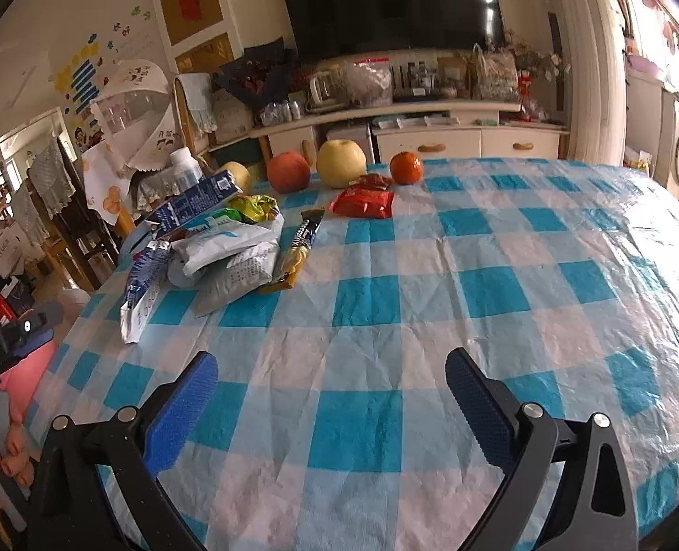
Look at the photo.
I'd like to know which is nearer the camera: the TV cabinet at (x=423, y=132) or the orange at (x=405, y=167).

The orange

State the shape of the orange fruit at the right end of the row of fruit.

Round

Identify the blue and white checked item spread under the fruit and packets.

It is a tablecloth.

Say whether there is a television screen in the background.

Yes, there is.

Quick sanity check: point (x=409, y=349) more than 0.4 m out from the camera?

No

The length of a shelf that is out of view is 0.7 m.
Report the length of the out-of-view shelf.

0.7 m

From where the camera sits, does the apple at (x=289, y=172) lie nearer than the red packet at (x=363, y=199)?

No

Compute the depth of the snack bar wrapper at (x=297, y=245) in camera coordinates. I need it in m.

Roughly 0.297 m

